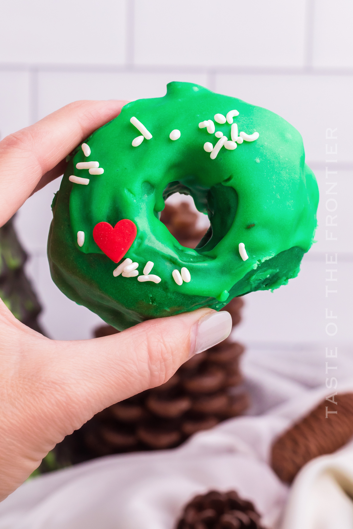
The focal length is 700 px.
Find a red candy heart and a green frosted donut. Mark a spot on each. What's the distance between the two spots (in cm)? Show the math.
Red candy heart: pixel (115, 238), depth: about 20.1 cm
Green frosted donut: pixel (217, 186), depth: about 21.5 cm
Difference in the image plane: about 3.4 cm
Depth difference = 21.5 - 20.1 = 1.4 cm
Straight-line distance = sqrt(difference in the image plane^2 + depth difference^2) = sqrt(3.4^2 + 1.4^2) = 3.7 cm
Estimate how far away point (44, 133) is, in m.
0.225
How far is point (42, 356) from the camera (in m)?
0.192
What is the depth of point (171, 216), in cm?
32.2
